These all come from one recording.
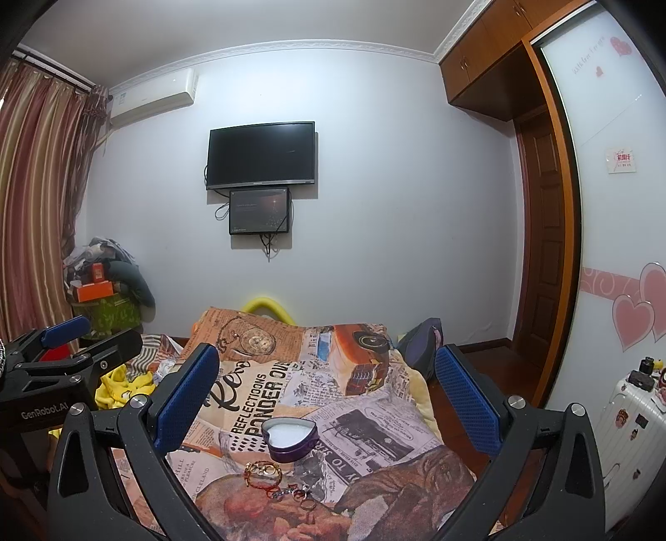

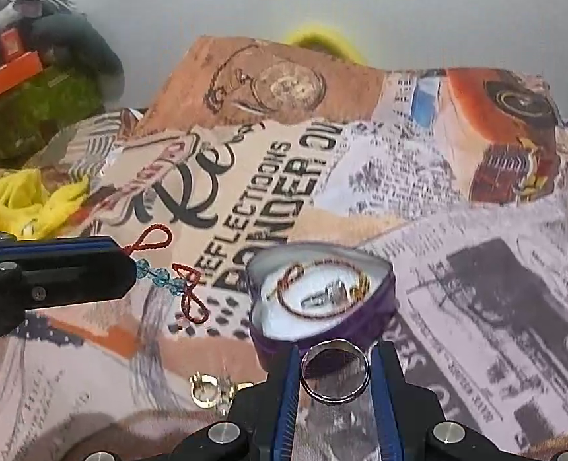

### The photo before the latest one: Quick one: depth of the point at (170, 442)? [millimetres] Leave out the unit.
61

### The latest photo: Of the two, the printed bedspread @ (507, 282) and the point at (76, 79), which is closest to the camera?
printed bedspread @ (507, 282)

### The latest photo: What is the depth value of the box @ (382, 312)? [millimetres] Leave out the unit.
250

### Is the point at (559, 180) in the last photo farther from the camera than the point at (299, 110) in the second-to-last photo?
no

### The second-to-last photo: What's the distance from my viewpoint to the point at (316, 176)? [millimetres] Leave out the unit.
1605

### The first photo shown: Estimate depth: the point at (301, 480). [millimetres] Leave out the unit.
296

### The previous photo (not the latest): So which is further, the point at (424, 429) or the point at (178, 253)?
point at (178, 253)

